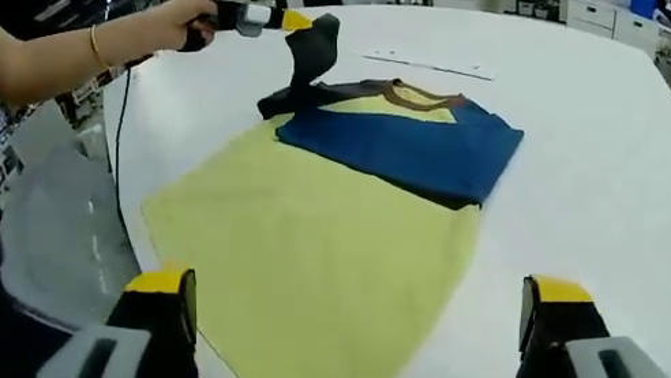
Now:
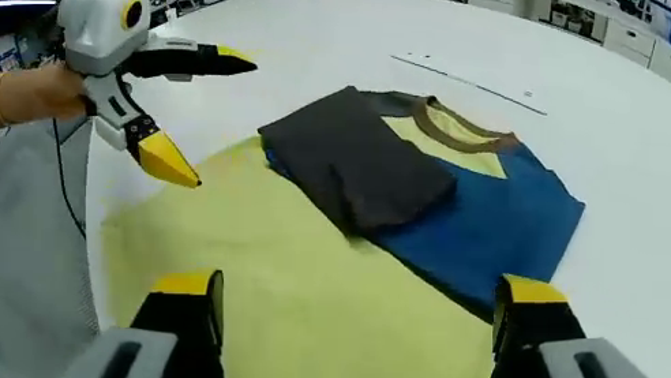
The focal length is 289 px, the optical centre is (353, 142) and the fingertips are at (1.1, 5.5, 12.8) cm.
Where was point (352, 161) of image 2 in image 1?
[340, 127]
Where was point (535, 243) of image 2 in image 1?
[481, 161]
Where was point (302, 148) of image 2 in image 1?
[301, 124]
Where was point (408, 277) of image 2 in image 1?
[390, 190]
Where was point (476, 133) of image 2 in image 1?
[432, 98]
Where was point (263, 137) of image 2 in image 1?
[270, 121]
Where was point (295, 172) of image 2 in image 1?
[299, 140]
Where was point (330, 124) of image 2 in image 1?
[321, 107]
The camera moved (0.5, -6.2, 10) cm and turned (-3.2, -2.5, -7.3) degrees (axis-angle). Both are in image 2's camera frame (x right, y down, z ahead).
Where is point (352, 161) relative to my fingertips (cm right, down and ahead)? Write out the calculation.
Match in image 1: (340, 127)
Lens distortion: small
Without the rotation = (340, 127) rotated by (3.2, 2.5, 7.3) degrees = (356, 110)
Disparity in y = 110 - 161 = -51 px
Pixels from centre = 110 - 142 = -32 px
Depth = (focal length * move down - pixels from centre * move ahead) / disparity = (289 * (-6.2) - (-32) * 10) / (-51) = (-1791.8 - (-320)) / (-51) = -1471.8 / (-51) = 28.9 cm
Right of the camera = (x - centre x) * depth / focal length = (352 - 353) * 28.9 / 289 = -0.1 cm
Down from the camera = (y - centre y) * depth / focal length = (161 - 142) * 28.9 / 289 = 1.9 cm
Offset = (right, down, depth) - fingertips = (-0.1, 1.9, 28.9) - (1.1, 5.5, 12.8) = (-1.2, -3.6, 16.1) cm
Is that point where the fingertips would close? no
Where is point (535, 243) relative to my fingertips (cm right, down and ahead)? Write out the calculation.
Match in image 1: (481, 161)
Lens distortion: too large to triangulate
Depth: about 19.2 cm
Right of the camera: about 14.9 cm
Down from the camera: about 8.3 cm
Offset = (right, down, depth) - fingertips = (14.9, 8.3, 19.2) - (1.1, 5.5, 12.8) = (13.8, 2.8, 6.4) cm
Is that point where the fingertips would close? no
